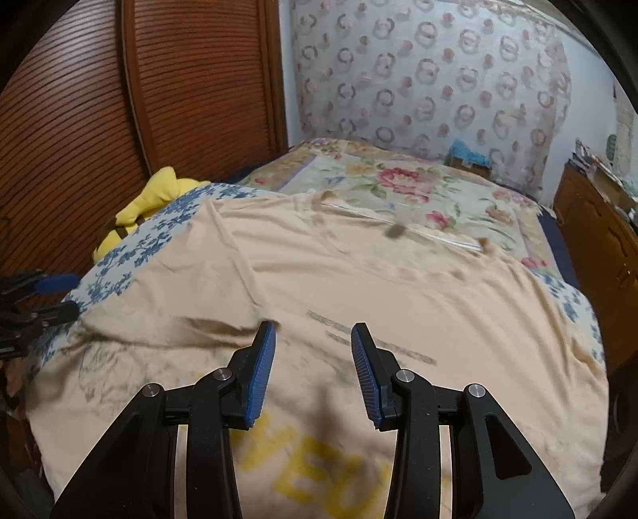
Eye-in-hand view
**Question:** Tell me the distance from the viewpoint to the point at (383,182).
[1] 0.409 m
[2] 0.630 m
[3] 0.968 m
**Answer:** 3

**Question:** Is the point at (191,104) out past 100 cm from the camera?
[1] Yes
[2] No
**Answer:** 2

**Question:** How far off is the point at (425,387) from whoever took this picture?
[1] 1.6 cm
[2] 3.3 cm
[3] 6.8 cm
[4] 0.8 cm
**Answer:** 3

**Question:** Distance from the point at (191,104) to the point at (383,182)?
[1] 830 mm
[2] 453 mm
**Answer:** 1

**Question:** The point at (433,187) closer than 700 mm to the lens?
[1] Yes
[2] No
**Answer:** 2

